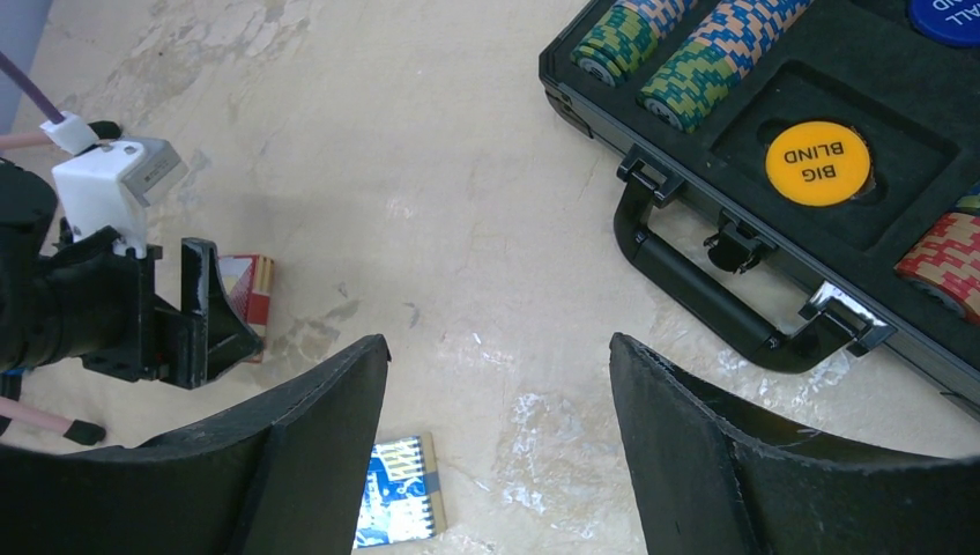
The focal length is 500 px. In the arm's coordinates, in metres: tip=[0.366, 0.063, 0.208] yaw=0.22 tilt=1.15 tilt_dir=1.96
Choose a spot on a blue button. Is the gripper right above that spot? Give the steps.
Blue button: pixel (953, 31)
Going straight down, the gripper lands at: (601, 411)
Error right in the picture ≈ 0.198 m
Error up in the picture ≈ 0.173 m
Picture right, in the arm's axes = (cos(yaw), sin(yaw)) = (cos(0.22), sin(0.22)) = (0.976, 0.218)
Picture up, in the arm's axes = (-sin(yaw), cos(yaw)) = (-0.218, 0.976)
Move = error right · picture right + error up · picture up = 0.198 · (0.976, 0.218) + 0.173 · (-0.218, 0.976) = (0.156, 0.212) m
New position = tip + move = (0.366, 0.063) + (0.156, 0.212) = (0.522, 0.275) m
Distance to move = √(0.156² + 0.212²) = 0.263 m
Lined up (within 0.02 m)? 0.263 ≥ 0.02, so no
